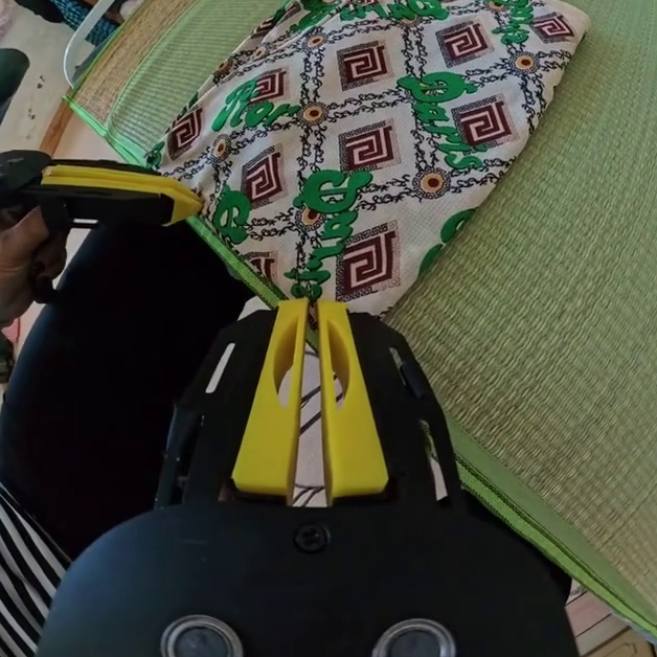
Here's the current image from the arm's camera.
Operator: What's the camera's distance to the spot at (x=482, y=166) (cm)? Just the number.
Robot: 21.4
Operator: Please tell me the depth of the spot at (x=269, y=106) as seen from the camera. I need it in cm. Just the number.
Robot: 25.4
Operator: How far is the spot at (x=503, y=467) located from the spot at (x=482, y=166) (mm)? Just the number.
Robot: 261
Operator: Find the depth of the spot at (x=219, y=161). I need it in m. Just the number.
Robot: 0.278
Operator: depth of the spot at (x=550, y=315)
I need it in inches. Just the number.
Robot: 8.2
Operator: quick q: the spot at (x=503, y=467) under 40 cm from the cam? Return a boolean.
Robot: True
